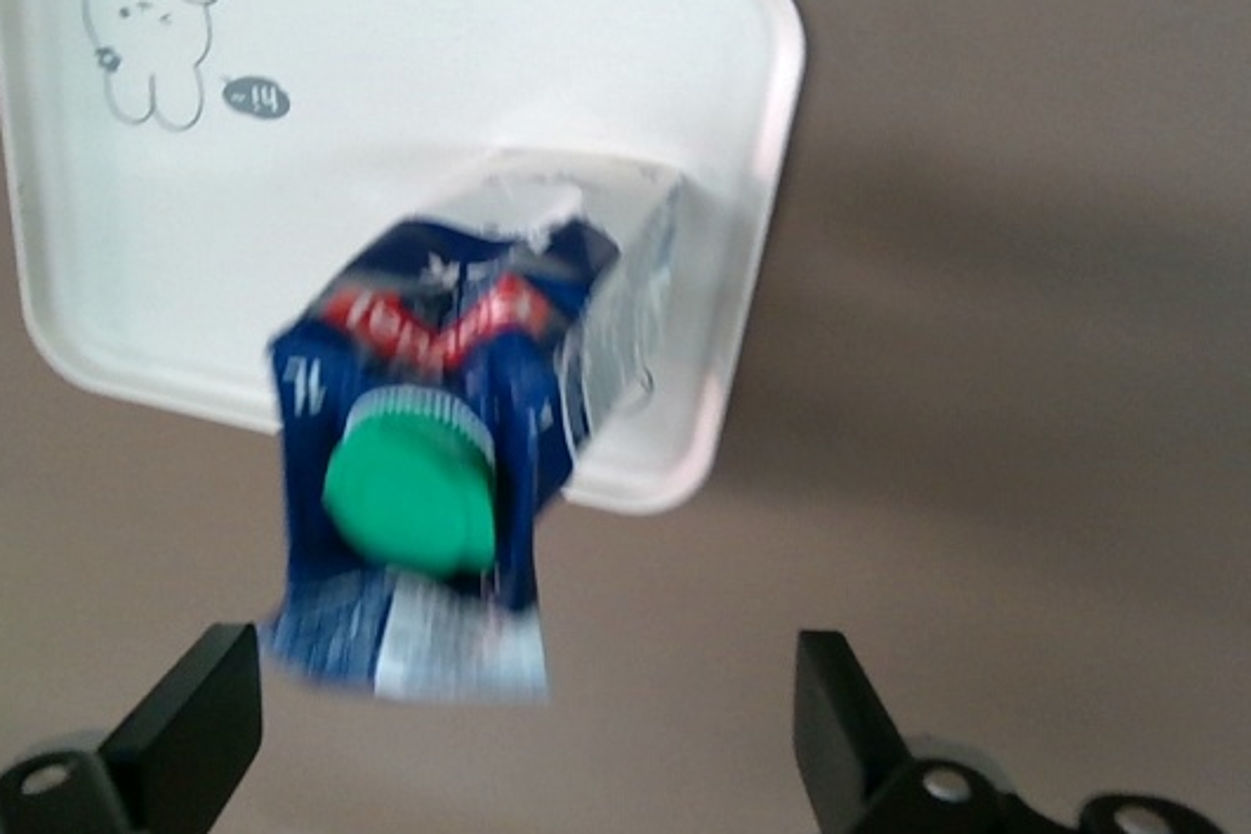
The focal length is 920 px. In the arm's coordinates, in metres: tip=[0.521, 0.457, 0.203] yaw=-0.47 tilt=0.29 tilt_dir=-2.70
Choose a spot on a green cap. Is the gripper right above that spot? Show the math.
Green cap: pixel (411, 465)
Where the gripper would land: (648, 330)
Error right in the picture ≈ -0.027 m
Error up in the picture ≈ 0.028 m (as if seen from straight overhead; perspective puts the point's pixel below the landing spot)
Picture right, in the arm's axes = (cos(yaw), sin(yaw)) = (cos(-0.47), sin(-0.47)) = (0.892, -0.453)
Picture up, in the arm's axes = (-sin(yaw), cos(yaw)) = (0.453, 0.892)
Move = error right × picture right + error up × picture up = -0.027 × (0.892, -0.453) + 0.028 × (0.453, 0.892) = (-0.011, 0.037) m
Target = tip + move = (0.521, 0.457) + (-0.011, 0.037) = (0.510, 0.494) m
Distance to move = √((-0.011)² + 0.037²) = 0.039 m
Lined up (within 0.02 m)? 0.039 ≥ 0.02, so no
